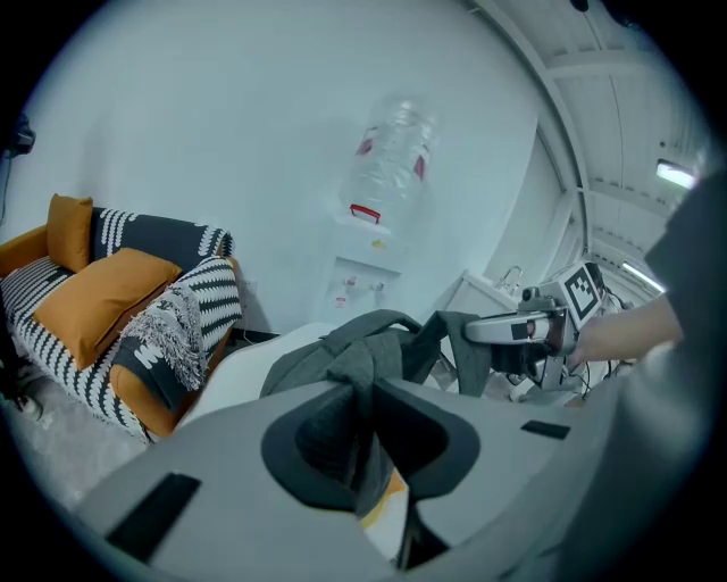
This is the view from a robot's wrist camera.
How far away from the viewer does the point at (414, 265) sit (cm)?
In camera coordinates, the point at (414, 265) has a depth of 97.4 cm.
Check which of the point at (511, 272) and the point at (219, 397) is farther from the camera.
Looking at the point at (511, 272) and the point at (219, 397), the one further back is the point at (511, 272).
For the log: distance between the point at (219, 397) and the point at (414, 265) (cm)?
Measured point to point, the point at (219, 397) and the point at (414, 265) are 101.4 cm apart.
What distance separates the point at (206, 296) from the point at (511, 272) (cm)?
The point at (206, 296) and the point at (511, 272) sit about 195.3 cm from each other.
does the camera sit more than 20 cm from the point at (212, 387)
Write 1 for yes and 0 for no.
1
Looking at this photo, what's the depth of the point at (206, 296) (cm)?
From the look of it, the point at (206, 296) is 40.2 cm from the camera.
